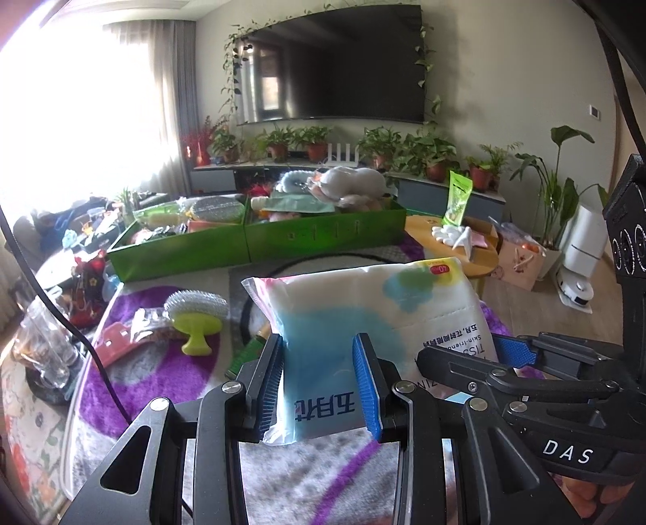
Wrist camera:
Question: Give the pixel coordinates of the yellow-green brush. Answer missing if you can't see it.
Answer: [198, 315]

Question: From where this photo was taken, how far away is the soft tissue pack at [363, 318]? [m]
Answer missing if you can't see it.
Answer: 0.13

